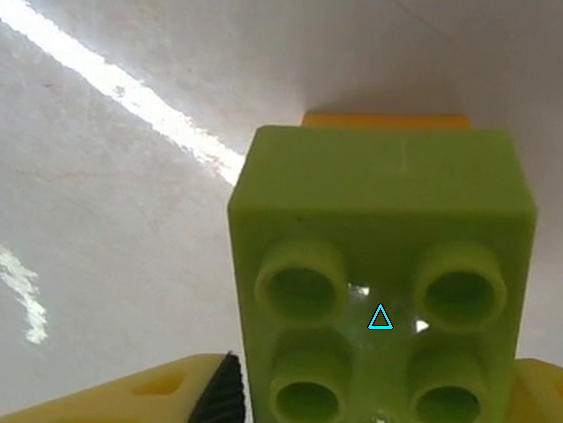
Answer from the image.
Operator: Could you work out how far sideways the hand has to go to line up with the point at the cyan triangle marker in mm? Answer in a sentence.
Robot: With respect to the gripper tips, the lateral displacement of the point at the cyan triangle marker is 1 mm right.
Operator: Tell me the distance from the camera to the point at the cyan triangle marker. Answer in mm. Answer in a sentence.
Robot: Relative to the camera, the point at the cyan triangle marker sits at a depth of 72 mm.
